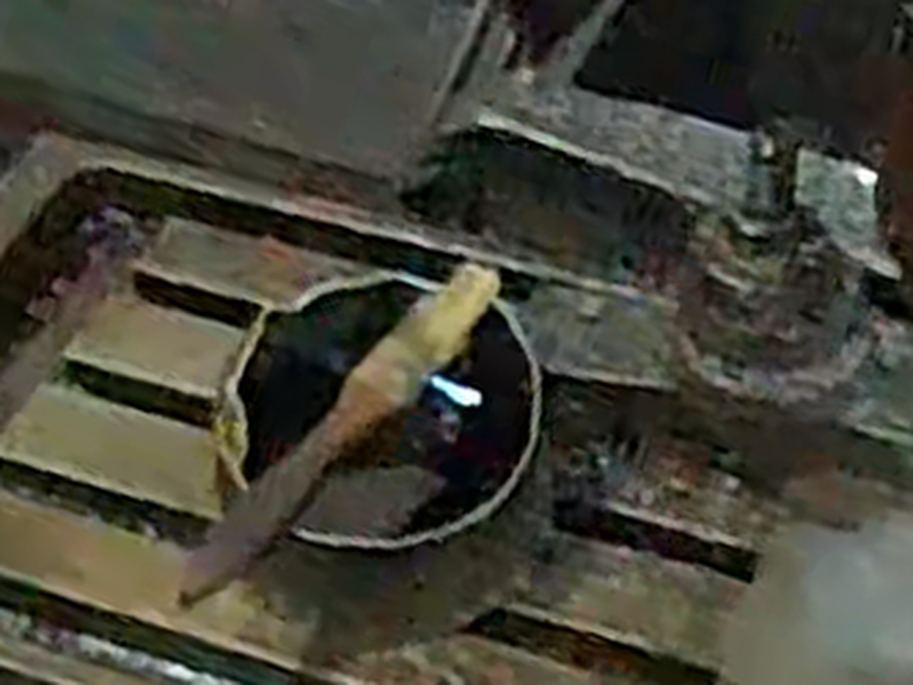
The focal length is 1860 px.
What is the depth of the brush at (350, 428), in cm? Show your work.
Edges: (494, 270), (177, 601)
Physical span across the view ≈ 14.2 cm
Span in the image = √((494 − 177)² + (601 − 270)²) = 458 px
Depth = focal length × physical span / span in the image = 1860 × 14.2 / 458 = 57.7 cm
